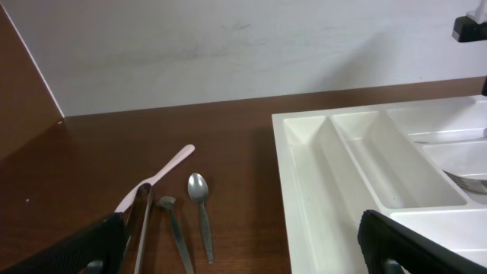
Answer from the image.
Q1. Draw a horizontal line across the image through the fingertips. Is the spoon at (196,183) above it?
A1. Yes.

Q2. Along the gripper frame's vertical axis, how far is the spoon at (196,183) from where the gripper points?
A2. Go 12.8 cm down.

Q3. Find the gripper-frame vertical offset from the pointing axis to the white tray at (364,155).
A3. Go 12.1 cm down.

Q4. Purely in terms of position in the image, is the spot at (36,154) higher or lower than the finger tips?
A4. In the image, the spot at (36,154) appears higher than the finger tips.

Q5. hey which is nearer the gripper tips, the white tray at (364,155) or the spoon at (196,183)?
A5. The nearer one: the spoon.

